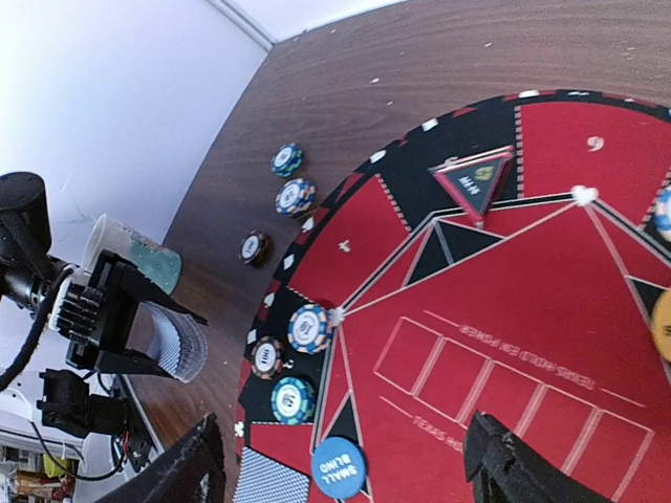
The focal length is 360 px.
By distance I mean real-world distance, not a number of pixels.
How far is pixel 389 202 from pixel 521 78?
166 millimetres

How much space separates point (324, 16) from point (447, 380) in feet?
2.03

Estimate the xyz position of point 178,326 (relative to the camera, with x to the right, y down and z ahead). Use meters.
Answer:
(-0.116, 0.055, 0.233)

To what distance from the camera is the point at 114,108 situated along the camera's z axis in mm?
522

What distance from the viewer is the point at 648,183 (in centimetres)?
16.7

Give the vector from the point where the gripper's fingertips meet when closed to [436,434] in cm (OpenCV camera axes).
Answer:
(5.9, 6.3, 10.7)

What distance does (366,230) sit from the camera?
30.3 centimetres

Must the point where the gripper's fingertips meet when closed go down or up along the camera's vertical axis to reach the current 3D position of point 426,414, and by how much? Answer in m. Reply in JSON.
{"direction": "down", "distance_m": 0.052}

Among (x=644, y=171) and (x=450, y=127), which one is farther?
(x=450, y=127)

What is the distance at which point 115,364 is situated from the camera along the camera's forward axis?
0.23 metres

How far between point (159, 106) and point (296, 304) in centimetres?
50.9

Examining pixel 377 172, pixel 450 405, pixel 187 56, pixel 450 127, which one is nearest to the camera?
pixel 450 405

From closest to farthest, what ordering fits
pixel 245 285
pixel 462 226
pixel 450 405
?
pixel 450 405
pixel 462 226
pixel 245 285

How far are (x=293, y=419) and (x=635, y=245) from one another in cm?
27.3

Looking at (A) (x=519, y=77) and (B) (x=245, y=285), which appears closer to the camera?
(A) (x=519, y=77)

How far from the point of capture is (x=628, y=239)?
168 mm

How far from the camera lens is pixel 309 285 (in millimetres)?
318

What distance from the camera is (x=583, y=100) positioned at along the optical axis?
0.21 metres

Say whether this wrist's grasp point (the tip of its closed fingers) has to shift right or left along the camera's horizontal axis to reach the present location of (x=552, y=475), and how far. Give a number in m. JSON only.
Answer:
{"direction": "right", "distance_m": 0.043}

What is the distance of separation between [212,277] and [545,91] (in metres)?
0.42

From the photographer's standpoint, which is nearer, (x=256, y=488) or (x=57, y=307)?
(x=57, y=307)

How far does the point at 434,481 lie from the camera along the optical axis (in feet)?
0.61

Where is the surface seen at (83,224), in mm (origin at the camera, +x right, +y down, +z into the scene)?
(-472, -44, 534)

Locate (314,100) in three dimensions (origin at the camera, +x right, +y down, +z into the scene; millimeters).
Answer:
(-36, -200, 450)

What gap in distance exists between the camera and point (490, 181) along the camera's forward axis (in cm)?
23.7

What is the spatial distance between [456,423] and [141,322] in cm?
54.3

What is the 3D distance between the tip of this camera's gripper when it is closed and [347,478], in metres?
0.17
